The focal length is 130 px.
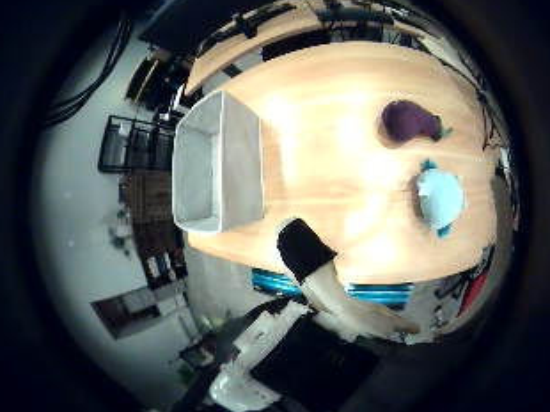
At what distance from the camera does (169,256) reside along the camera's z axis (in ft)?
6.416

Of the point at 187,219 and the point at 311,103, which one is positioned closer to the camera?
the point at 311,103

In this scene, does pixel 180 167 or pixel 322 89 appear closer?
pixel 322 89

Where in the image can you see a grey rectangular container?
[217,160]

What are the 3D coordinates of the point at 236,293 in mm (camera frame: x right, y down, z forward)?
(-508, 1201, 1582)

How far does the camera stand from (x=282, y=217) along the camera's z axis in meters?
0.369

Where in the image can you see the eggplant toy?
(408, 119)

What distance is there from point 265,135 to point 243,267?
147.4cm

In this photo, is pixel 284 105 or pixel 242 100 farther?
pixel 242 100

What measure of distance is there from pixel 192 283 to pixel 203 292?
357 mm

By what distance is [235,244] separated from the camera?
45.8 cm

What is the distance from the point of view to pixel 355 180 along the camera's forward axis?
27.9 centimetres

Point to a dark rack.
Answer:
(132,144)

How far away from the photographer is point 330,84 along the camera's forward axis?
0.877 feet

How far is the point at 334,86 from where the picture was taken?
265mm

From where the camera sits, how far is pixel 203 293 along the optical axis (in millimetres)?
2021

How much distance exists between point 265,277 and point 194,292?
2803 mm

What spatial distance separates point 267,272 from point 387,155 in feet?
1.747

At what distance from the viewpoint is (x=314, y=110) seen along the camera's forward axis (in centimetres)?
30.1

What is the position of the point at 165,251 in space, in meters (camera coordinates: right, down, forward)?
(-1.841, 0.791, 1.787)

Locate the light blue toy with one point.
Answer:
[440,196]
